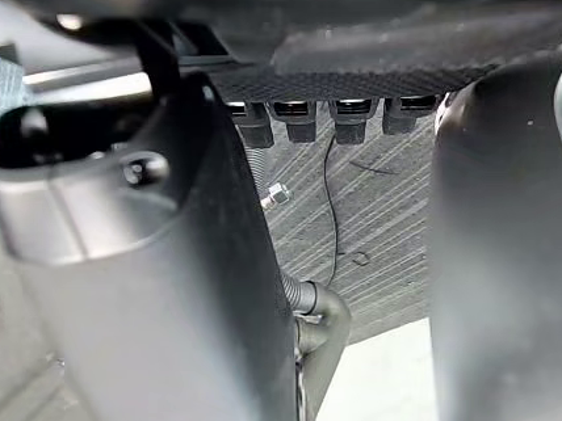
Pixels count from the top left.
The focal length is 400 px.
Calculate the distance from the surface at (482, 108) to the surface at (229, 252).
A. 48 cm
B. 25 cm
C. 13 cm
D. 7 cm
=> D
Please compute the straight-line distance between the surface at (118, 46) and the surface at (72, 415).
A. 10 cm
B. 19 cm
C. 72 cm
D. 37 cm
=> B
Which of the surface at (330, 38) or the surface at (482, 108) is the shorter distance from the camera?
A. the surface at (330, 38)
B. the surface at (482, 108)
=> A
